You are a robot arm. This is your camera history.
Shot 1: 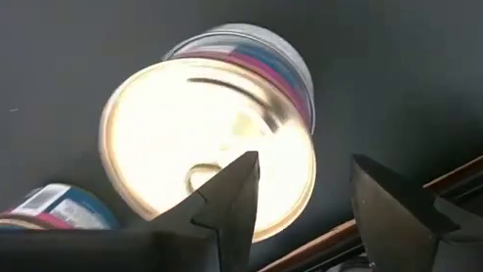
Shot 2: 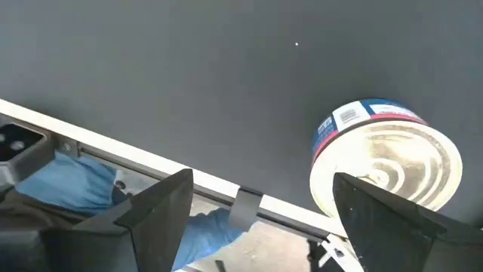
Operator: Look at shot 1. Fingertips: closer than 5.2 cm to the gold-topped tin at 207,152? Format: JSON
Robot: {"answer": true}
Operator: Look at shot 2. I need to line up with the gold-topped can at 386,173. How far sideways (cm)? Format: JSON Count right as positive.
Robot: {"right_cm": 7.7}
